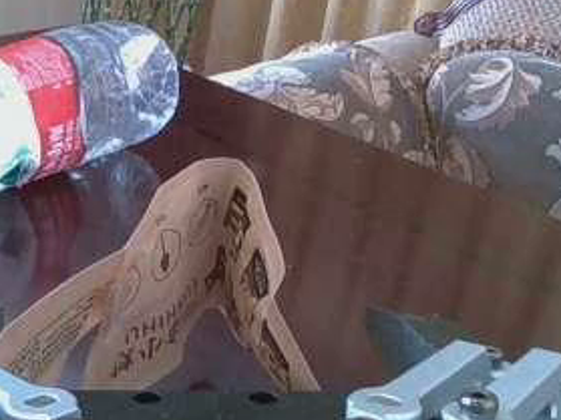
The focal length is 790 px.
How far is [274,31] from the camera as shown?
2.494m

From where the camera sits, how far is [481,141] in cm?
132.9

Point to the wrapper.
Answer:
(167, 288)

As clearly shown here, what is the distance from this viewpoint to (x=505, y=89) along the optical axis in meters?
1.311

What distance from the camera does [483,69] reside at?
1.338 m

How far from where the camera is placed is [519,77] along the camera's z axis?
4.295ft

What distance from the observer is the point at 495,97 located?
131.6 centimetres

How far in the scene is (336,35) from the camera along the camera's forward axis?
238.3cm

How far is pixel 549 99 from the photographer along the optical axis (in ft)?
4.231
